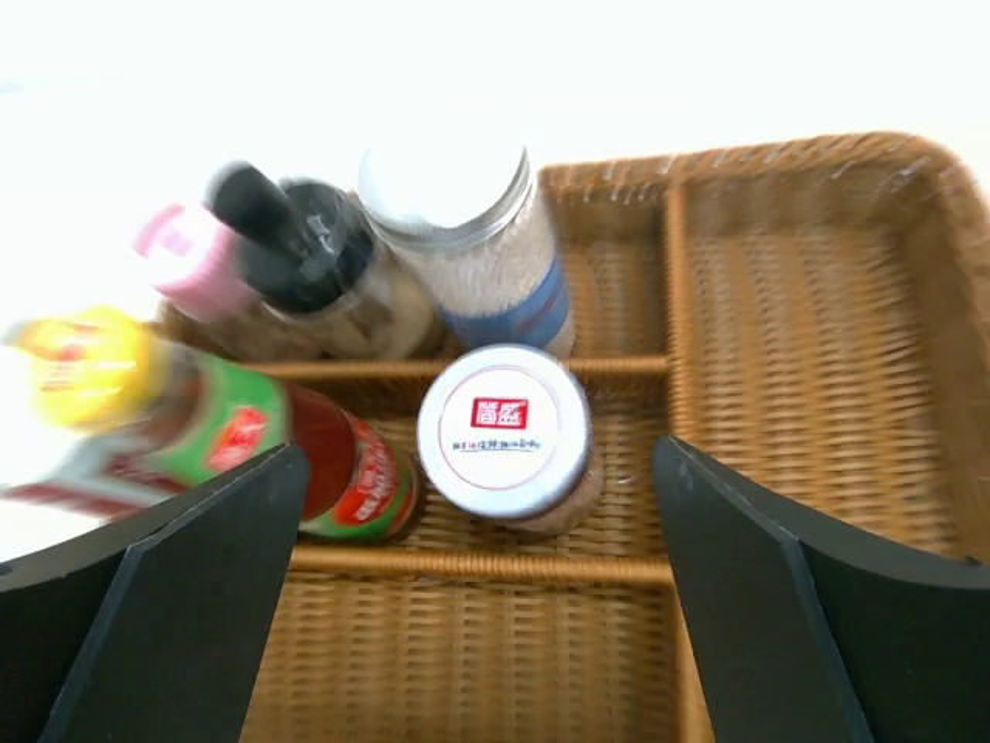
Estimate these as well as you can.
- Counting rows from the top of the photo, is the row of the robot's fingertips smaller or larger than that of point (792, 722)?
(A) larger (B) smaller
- (B) smaller
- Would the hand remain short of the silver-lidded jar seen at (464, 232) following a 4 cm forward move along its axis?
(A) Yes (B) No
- (A) Yes
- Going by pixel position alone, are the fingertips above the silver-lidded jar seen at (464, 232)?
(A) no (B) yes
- (A) no
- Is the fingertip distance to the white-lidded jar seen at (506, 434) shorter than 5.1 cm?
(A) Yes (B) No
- (B) No
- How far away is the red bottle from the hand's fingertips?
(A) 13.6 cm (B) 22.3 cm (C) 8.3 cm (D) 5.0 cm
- (C) 8.3 cm
